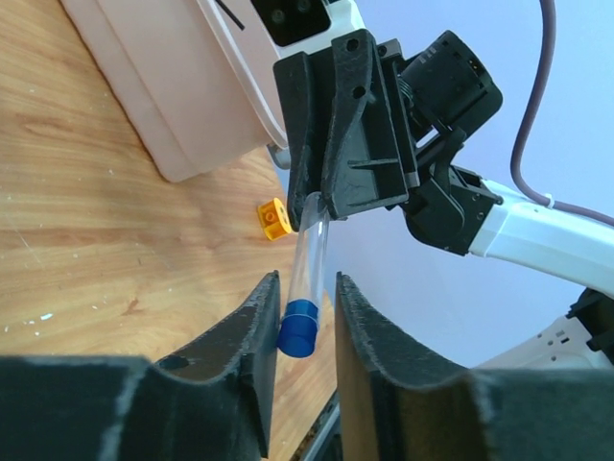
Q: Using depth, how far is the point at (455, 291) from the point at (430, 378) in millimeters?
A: roughly 772 mm
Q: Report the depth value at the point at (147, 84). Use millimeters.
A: Approximately 412 mm.
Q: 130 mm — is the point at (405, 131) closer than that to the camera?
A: No
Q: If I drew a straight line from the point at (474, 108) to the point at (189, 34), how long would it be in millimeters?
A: Close to 260 mm.
